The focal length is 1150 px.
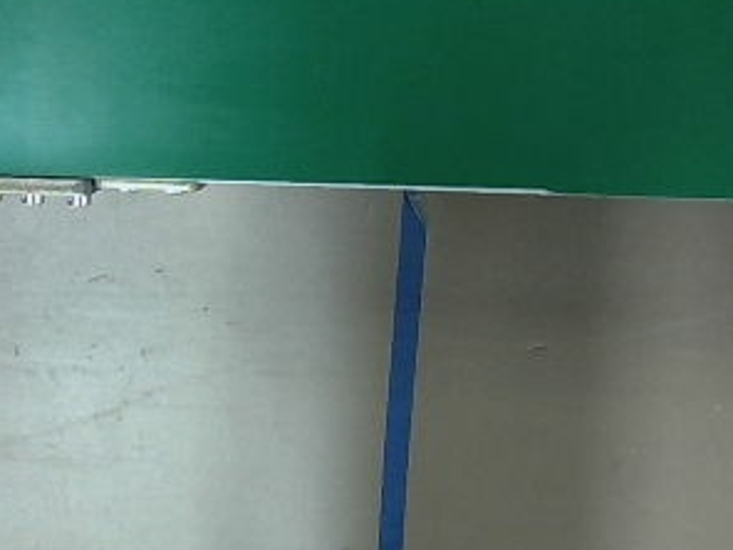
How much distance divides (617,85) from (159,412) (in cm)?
21.6

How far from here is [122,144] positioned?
1.167 feet

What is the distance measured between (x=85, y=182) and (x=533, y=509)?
225mm

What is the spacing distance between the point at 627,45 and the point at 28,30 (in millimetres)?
183

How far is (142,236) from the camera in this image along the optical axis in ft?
1.431

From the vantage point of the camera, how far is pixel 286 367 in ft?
1.472

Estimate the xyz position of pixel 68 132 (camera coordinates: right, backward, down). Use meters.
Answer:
(-0.093, -0.354, -0.044)

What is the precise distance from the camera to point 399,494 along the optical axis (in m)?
0.461

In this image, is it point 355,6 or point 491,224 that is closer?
point 355,6

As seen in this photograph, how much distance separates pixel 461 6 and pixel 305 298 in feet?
0.457

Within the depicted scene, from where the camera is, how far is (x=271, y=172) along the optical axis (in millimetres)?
358

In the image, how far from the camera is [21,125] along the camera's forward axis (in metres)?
0.353

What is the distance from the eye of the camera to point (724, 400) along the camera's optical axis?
1.501ft

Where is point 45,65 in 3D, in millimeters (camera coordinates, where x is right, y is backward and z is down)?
(-98, -350, -64)

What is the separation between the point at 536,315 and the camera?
1.469 feet

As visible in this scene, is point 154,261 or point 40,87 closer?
point 40,87

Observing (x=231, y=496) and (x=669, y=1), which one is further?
(x=231, y=496)

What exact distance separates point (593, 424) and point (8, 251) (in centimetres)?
23.8

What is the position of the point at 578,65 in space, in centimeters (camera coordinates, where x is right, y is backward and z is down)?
(6.5, -35.7, -6.4)

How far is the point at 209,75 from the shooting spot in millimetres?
353
